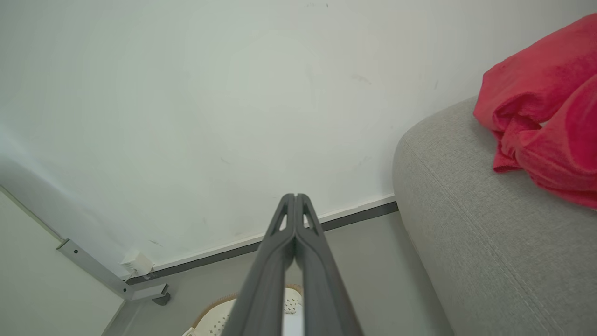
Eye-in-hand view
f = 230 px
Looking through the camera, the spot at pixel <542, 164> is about 18.4cm away.
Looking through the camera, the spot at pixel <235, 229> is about 83.1cm away.
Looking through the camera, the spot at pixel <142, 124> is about 62.8cm away.
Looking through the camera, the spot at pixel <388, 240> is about 66.6cm away.
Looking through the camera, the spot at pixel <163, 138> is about 64.7cm away.
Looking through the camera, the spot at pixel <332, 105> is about 56.9cm away.
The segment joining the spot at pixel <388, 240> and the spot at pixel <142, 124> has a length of 77.7cm.
